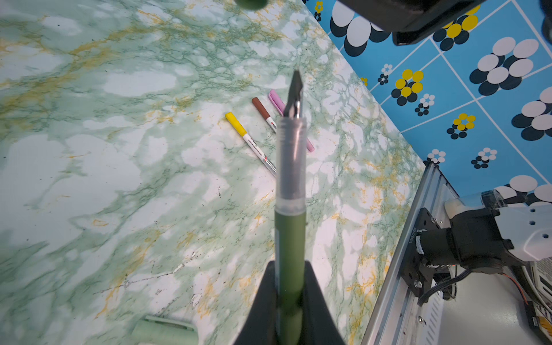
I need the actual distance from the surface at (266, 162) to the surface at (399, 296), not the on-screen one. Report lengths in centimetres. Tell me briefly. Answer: Measured in 3D, the distance from the surface at (266, 162) to the surface at (399, 296) is 31.8cm.
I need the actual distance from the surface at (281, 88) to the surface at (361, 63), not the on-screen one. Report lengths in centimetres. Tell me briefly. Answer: Measured in 3D, the distance from the surface at (281, 88) to the surface at (361, 63) is 38.8cm.
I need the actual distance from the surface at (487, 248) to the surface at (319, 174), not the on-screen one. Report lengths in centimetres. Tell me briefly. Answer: Measured in 3D, the distance from the surface at (487, 248) to the surface at (319, 174) is 28.4cm.
